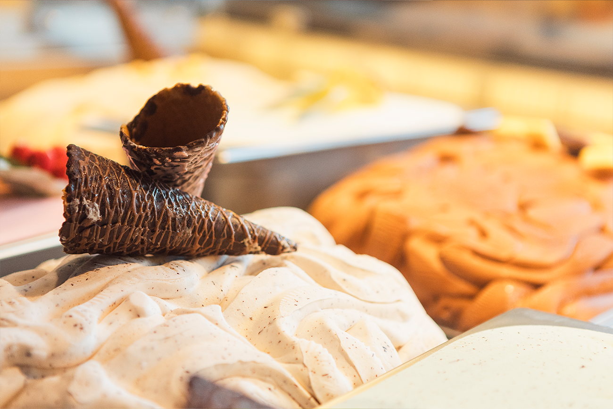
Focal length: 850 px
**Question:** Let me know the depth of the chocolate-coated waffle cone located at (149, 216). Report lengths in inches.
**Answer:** ~16.0 inches.

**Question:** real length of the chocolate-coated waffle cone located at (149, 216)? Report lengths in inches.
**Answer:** ~4.4 inches.

